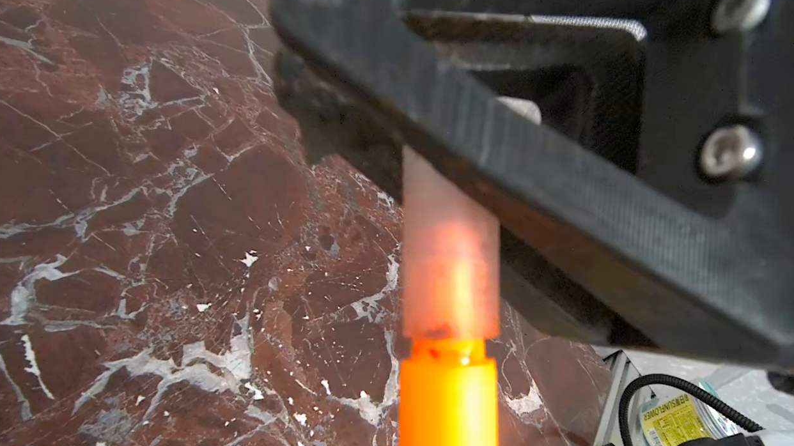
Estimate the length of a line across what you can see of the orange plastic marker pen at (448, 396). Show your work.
True size ≈ 1.4 cm
Opposite edges: (399, 396), (497, 396)
Size in the image = 497 − 399 = 98 px
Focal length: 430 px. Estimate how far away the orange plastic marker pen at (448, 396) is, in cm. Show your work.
Depth = focal length × true size / size in the image = 430 × 1.4 / 98 = 6.1 cm
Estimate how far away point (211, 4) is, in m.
0.436
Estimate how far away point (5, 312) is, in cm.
19.8
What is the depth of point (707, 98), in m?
0.066
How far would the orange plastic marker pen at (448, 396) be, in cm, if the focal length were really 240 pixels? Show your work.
Depth = focal length × true size / size in the image = 240 × 1.4 / 98 = 3.4 cm
